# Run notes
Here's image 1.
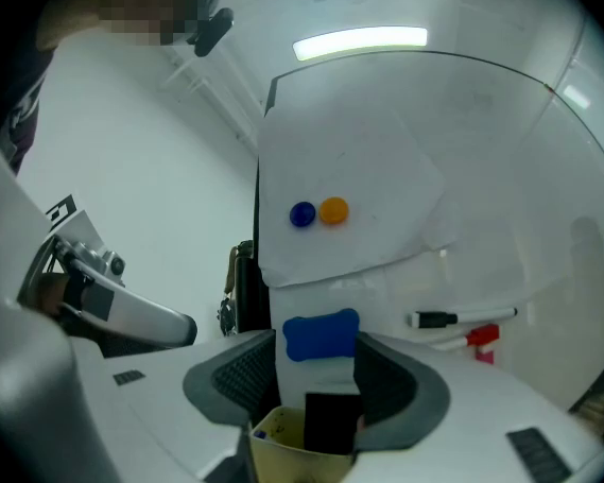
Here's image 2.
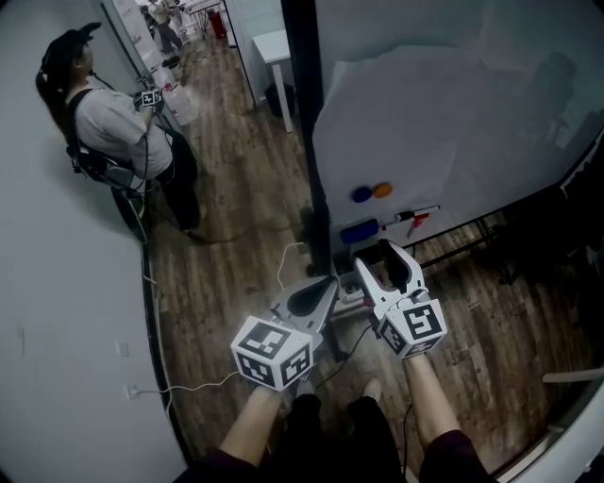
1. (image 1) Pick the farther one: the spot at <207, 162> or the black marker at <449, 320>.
spot at <207, 162>
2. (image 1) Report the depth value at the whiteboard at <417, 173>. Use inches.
5.7
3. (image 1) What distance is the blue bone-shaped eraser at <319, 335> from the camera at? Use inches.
4.9
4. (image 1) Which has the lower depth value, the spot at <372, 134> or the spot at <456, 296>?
spot at <456, 296>
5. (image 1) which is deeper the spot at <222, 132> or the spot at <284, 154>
spot at <222, 132>
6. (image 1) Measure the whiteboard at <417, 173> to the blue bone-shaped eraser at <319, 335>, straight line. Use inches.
7.6
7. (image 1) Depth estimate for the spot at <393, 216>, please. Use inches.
5.5
